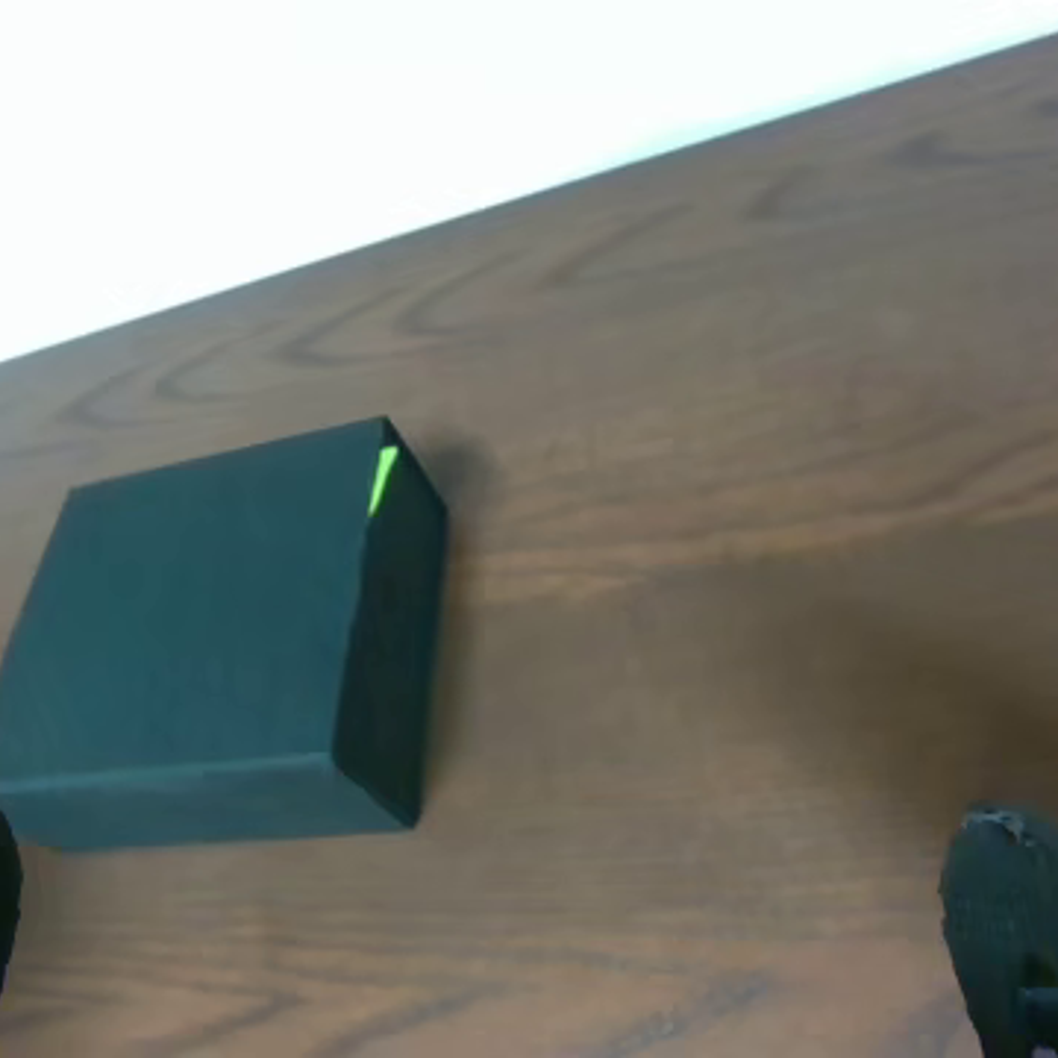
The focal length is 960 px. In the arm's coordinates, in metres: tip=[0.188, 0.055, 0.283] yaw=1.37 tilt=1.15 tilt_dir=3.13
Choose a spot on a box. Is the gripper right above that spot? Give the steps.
Box: pixel (213, 680)
Spot straight below the gripper: below the picture
Gap right in the picture ≈ -0.210 m
Gap up in the picture ≈ 0.177 m
Picture right, in the arm's axes = (cos(yaw), sin(yaw)) = (cos(1.37), sin(1.37)) = (0.199, 0.980)
Picture up, in the arm's axes = (-sin(yaw), cos(yaw)) = (-0.980, 0.199)
Move = gap right × picture right + gap up × picture up = -0.210 × (0.199, 0.980) + 0.177 × (-0.980, 0.199) = (-0.215, -0.171) m
Goal = tip + move = (0.188, 0.055) + (-0.215, -0.171) = (-0.027, -0.116) m
Length of the move = √((-0.215)² + (-0.171)²) = 0.275 m
Lined up (within 0.02 m)? 0.275 ≥ 0.02, so no
